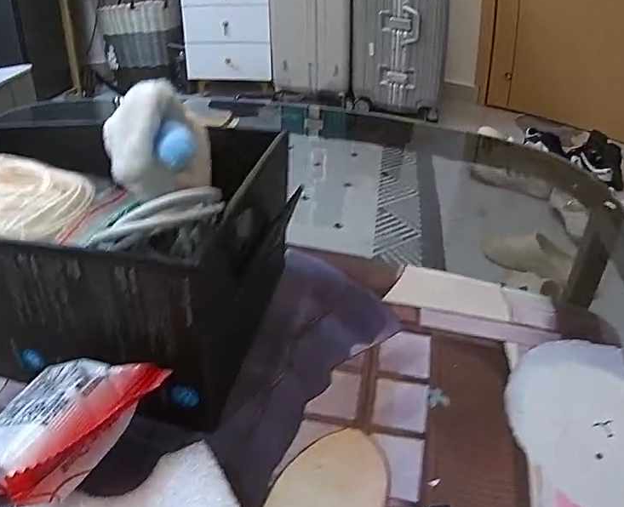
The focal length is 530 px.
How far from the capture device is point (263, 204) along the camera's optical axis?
20.9 cm

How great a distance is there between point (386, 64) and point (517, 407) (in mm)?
1856

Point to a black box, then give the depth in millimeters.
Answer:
(77,297), 157 millimeters

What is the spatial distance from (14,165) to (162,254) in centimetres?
13.9

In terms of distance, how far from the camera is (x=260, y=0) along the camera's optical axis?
1.855 m

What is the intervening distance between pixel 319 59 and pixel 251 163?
1.834m

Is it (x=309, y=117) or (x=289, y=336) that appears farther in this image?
(x=309, y=117)

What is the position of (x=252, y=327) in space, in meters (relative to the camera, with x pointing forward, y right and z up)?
(0.221, -0.025, -0.031)

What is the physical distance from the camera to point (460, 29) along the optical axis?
7.220 ft

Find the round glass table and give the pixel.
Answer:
(554, 220)

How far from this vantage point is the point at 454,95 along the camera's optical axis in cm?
235.7

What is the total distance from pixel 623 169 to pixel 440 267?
196.3 centimetres

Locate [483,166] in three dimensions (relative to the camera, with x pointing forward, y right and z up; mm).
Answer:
(493, 169, 90)

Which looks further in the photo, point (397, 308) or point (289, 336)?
point (397, 308)

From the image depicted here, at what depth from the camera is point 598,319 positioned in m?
0.270

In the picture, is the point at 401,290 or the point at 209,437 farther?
the point at 401,290

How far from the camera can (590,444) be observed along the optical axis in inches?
7.57

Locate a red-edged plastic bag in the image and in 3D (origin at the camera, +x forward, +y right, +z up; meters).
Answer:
(70, 424), at (0.126, -0.066, -0.046)

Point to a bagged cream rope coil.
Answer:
(8, 194)

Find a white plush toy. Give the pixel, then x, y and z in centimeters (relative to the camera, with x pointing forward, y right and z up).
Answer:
[157, 139], at (16.6, -4.9, 3.9)

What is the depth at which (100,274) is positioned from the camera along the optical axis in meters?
0.150

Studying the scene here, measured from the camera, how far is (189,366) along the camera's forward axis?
16.3 centimetres
